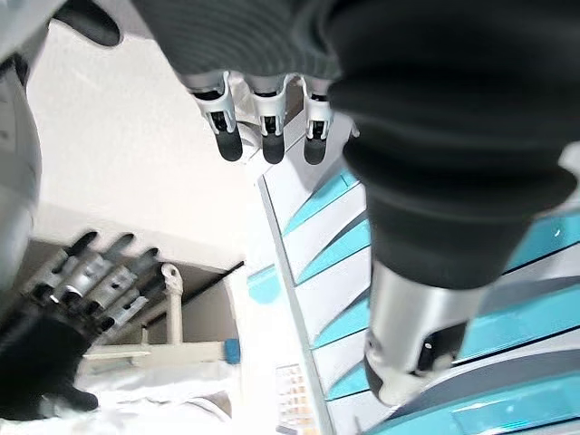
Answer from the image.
- Compare the depth of pixel (532, 379) and pixel (65, 324); which is closer to the camera?
[A] pixel (532, 379)
[B] pixel (65, 324)
- [B]
- Pixel (539, 309) and pixel (57, 292): which is further from the camera?
[A] pixel (539, 309)
[B] pixel (57, 292)
- [A]
- Distance between pixel (240, 266) and pixel (532, 379) please
[A] 144.4 cm
[B] 280.9 cm
- [A]
- What's the distance to pixel (240, 266) from the camera position?
[A] 164.3 cm
[B] 741.5 cm
[C] 349.1 cm
[D] 1575.0 cm
- [A]
